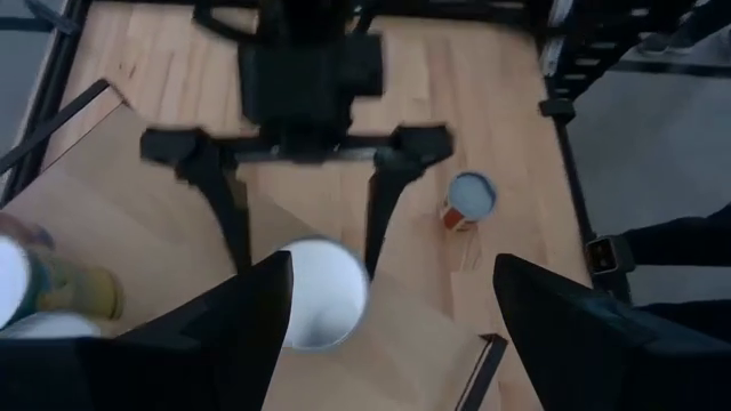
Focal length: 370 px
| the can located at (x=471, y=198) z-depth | 46.4 cm |
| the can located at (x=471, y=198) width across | 5.9 cm |
